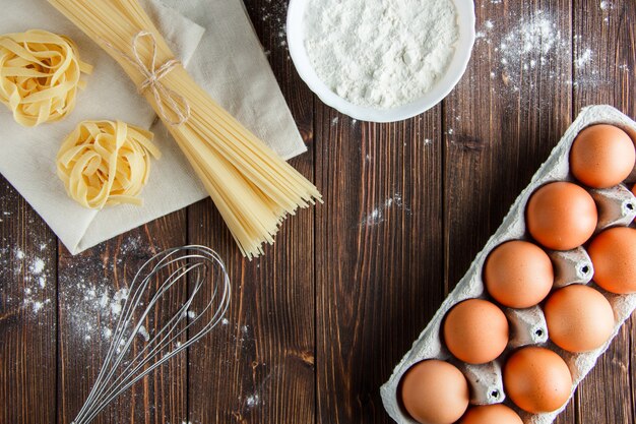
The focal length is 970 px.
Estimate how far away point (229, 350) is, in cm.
66.3
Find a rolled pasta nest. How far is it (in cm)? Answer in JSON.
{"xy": [106, 163], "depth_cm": 61.7}
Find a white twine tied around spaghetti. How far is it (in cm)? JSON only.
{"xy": [156, 79], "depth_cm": 62.1}
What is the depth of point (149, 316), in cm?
66.3
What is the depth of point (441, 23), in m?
0.620
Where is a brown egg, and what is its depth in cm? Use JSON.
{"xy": [561, 216], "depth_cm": 60.7}
